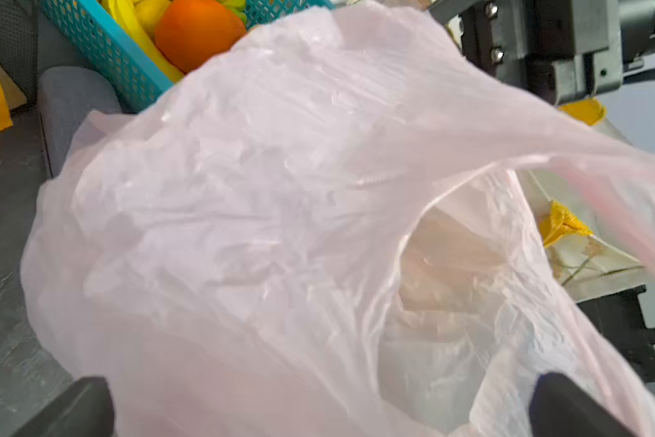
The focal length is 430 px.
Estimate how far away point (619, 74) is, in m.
0.19
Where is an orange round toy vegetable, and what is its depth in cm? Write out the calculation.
Position in the image: (198, 29)
Opposite edges: (166, 57), (221, 5)
Apparent span = √((221 − 166)² + (57 − 5)²) = 76 px
Actual span ≈ 6.8 cm
Distance from the camera = focal length × actual span / apparent span = 430 × 6.8 / 76 = 38.5 cm
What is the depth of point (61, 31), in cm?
42.2
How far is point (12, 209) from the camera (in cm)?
32.6
